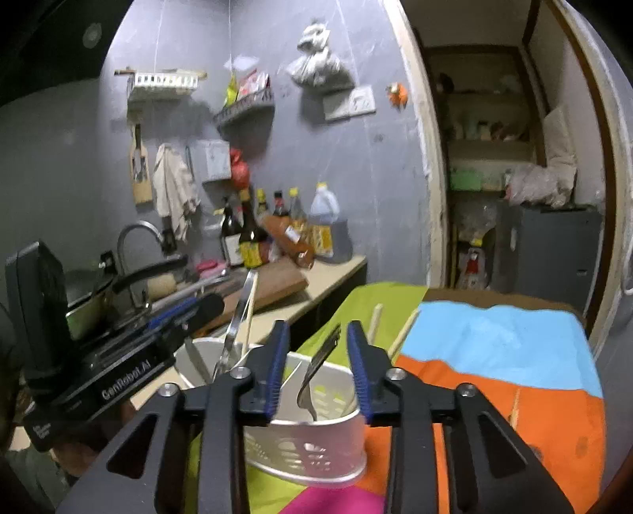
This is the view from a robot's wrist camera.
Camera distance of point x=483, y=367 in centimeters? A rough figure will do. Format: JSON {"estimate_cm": 25}
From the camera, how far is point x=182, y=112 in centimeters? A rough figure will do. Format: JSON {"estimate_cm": 70}
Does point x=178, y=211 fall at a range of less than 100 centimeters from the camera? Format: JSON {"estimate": true}
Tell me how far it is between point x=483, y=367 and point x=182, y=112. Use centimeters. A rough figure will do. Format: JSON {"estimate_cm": 113}
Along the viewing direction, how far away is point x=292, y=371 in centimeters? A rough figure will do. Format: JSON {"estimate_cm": 20}
